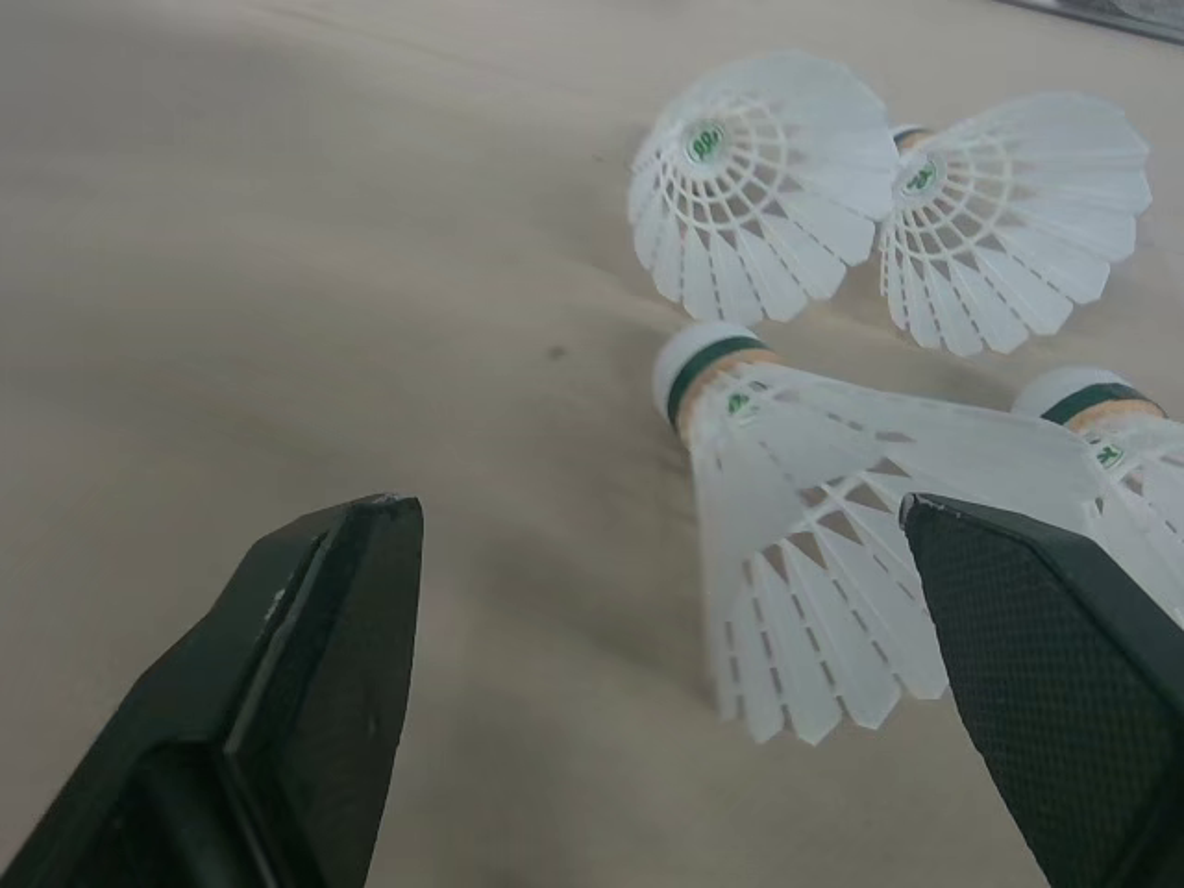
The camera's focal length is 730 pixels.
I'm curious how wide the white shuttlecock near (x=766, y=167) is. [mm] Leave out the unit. 73
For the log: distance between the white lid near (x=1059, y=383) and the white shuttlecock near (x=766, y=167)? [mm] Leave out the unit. 87
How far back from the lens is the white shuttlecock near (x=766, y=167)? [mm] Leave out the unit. 184
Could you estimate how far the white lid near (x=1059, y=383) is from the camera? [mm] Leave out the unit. 164
